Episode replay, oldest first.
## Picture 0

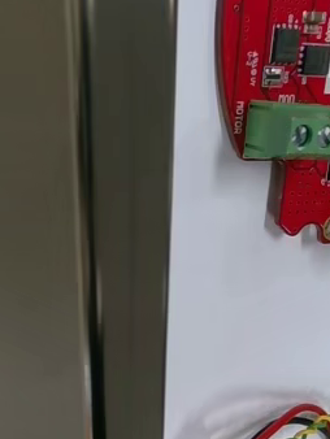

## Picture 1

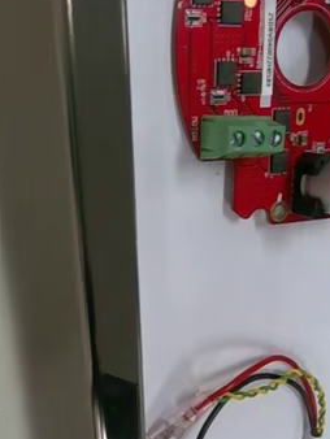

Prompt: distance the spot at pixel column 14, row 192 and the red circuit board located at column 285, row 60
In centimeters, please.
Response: 8.0 cm

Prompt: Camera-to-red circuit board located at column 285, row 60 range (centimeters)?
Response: 14.3 cm

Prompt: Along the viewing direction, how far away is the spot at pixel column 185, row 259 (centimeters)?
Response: 14.5 cm

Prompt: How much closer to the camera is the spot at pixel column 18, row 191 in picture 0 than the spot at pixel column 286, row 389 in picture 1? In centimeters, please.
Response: 8.9 cm

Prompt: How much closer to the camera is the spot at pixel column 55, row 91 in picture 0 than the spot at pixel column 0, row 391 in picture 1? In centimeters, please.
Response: 2.4 cm

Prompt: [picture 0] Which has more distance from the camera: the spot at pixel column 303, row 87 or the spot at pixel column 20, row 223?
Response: the spot at pixel column 303, row 87

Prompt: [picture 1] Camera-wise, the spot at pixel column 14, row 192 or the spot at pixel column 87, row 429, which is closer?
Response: the spot at pixel column 14, row 192

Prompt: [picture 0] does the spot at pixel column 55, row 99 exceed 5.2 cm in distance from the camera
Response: yes

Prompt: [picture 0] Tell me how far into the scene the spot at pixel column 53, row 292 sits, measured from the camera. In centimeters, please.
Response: 10.6 cm

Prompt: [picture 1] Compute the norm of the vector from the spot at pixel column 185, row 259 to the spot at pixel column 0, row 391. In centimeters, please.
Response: 6.1 cm

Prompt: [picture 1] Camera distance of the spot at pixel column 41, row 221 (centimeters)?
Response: 11.8 cm

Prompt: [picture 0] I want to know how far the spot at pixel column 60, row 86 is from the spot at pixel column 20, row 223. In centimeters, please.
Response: 2.7 cm

